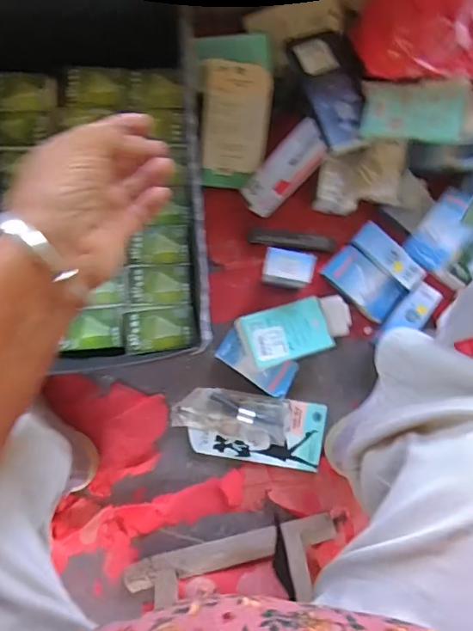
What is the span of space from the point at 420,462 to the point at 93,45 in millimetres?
794

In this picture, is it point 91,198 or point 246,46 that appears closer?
point 91,198

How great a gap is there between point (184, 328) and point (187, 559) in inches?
12.47

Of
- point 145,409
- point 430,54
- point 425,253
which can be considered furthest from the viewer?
point 145,409

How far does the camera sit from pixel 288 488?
69.1 centimetres

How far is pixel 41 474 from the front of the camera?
0.375 meters

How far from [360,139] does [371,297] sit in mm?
206

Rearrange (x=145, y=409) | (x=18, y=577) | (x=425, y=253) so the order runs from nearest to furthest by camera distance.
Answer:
(x=18, y=577) < (x=425, y=253) < (x=145, y=409)

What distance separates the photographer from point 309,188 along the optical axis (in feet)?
2.326

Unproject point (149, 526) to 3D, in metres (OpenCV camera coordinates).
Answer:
(-0.119, 0.288, 0.680)

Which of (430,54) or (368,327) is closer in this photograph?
(430,54)

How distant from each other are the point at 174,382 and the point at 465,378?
0.391 metres

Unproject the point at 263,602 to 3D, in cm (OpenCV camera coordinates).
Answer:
(1.4, 15.0, 26.0)

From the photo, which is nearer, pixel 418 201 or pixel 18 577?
pixel 18 577

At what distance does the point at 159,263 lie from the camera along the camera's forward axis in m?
0.654

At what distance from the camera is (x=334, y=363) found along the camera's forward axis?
0.708 m

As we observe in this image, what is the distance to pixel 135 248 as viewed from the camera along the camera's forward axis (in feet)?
2.129

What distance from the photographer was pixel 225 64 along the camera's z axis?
650mm

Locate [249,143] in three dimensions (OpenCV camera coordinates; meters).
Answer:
(0.018, -0.234, 0.679)

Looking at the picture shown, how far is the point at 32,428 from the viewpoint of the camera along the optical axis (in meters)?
0.364

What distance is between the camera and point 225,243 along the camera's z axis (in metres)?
0.704

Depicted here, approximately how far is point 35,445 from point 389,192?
0.505 metres

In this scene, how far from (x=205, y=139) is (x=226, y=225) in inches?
4.67
